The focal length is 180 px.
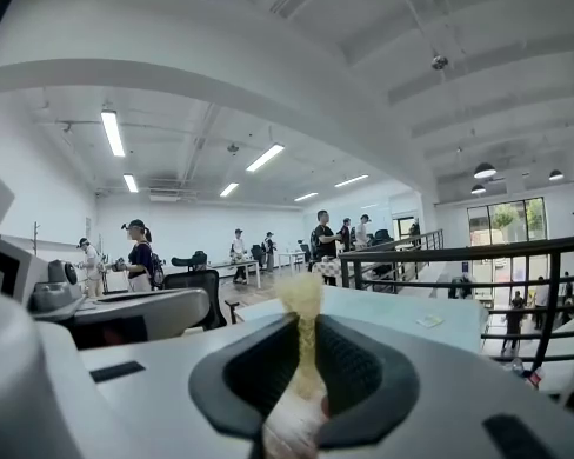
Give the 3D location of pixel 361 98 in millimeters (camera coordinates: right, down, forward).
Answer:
(994, -1849, 1997)

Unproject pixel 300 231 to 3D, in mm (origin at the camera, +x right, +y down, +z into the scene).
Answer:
(496, 66, 6596)

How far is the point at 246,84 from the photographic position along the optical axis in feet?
3.209

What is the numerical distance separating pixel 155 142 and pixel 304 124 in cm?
350.3

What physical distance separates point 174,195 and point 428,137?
7326mm

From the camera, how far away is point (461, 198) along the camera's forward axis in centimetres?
432.6

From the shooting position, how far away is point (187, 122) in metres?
2.643

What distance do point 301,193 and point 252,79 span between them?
224.38 inches

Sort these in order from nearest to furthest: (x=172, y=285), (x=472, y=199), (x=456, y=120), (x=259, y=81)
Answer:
(x=259, y=81)
(x=172, y=285)
(x=456, y=120)
(x=472, y=199)

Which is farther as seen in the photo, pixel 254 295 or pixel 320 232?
pixel 254 295

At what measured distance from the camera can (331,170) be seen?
5.663 meters

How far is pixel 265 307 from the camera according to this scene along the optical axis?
1136 mm

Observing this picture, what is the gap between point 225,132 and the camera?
131.95 inches

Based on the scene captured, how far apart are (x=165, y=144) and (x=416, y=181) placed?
18.285 ft

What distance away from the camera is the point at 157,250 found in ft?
15.685

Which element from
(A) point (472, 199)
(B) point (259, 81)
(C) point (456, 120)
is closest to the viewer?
(B) point (259, 81)

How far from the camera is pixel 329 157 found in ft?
15.909

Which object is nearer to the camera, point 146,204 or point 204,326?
point 204,326

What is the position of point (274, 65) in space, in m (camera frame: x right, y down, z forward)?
(-0.138, -1.315, 1.129)

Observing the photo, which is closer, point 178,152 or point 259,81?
point 259,81

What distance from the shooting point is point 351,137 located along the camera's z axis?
166.4cm

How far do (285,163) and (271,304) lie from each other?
4.627 metres

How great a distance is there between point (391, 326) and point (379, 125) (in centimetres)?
277.5
